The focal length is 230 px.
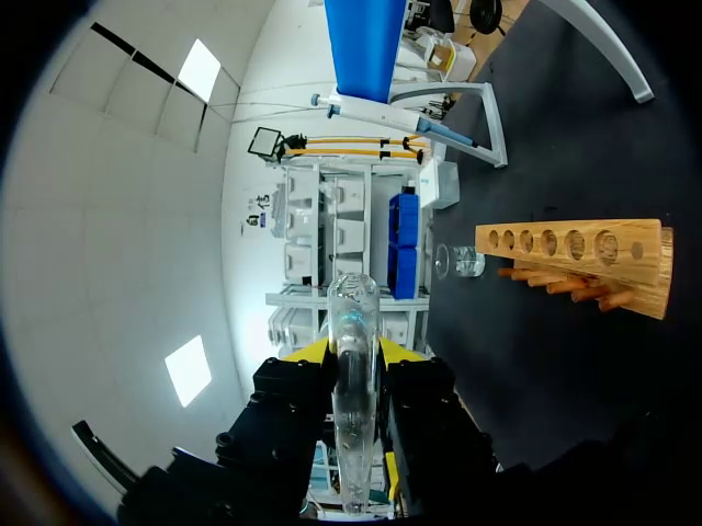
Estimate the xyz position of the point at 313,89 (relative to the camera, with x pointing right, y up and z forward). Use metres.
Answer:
(-0.512, 2.005, 2.218)

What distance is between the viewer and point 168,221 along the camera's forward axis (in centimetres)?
151.9

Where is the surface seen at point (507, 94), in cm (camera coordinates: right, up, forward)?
(24.2, 25.8, 24.0)

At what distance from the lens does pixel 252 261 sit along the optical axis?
95.81 inches

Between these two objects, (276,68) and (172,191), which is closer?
(172,191)

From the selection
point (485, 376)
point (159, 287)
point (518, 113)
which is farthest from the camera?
point (159, 287)

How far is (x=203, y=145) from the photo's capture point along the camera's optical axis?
1838 millimetres

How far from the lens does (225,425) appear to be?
6.734ft

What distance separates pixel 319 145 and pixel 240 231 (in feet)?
4.25

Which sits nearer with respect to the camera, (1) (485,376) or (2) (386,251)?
(1) (485,376)

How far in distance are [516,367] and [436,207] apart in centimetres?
44.9

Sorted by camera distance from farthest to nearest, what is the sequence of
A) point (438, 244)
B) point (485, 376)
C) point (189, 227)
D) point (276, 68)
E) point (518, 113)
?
point (276, 68)
point (189, 227)
point (438, 244)
point (485, 376)
point (518, 113)

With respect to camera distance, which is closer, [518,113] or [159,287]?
[518,113]

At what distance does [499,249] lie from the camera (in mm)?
213

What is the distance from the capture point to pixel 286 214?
1854mm

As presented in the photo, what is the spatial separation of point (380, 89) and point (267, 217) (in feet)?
7.81

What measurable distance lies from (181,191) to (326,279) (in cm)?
170.3

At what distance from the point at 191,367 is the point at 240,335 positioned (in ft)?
2.96

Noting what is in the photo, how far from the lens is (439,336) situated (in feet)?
2.03

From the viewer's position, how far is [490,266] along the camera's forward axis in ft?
1.19

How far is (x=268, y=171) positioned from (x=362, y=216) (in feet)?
4.24

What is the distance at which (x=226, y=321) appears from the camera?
2.51 metres

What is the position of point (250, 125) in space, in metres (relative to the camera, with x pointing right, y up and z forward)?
(-1.274, 1.585, 2.270)
